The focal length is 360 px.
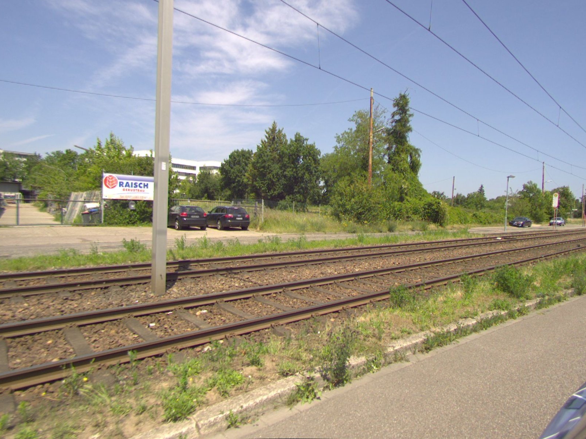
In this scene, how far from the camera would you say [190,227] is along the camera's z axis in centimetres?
2391

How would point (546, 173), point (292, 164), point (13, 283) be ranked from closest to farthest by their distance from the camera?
1. point (13, 283)
2. point (292, 164)
3. point (546, 173)

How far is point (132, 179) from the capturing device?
2297 cm

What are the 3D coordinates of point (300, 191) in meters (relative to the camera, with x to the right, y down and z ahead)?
(1.45, -5.50, 72.53)

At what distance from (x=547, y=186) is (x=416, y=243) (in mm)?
67905

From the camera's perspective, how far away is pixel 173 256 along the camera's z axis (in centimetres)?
1013

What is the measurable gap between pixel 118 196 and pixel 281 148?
49.5m

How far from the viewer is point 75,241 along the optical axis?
1452 cm

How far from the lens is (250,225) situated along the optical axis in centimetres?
2415

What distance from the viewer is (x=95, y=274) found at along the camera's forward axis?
7.78 m

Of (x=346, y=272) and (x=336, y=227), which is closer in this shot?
(x=346, y=272)

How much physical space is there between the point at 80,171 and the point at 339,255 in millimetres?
49539

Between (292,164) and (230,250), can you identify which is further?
(292,164)

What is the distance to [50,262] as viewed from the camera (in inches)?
334

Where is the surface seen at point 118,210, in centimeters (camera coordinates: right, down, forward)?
(-1091, -53, 2265)

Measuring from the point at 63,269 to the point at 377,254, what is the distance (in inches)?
355

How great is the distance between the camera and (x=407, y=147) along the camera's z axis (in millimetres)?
49084

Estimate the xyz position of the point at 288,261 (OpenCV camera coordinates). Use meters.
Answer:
(-0.11, 1.06, 9.66)

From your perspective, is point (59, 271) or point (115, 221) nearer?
point (59, 271)

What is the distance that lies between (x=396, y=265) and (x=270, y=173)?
188ft

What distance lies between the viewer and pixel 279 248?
12.6 meters

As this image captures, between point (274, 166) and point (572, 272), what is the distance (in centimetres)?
6169

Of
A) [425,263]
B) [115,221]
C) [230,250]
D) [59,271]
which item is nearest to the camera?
[59,271]
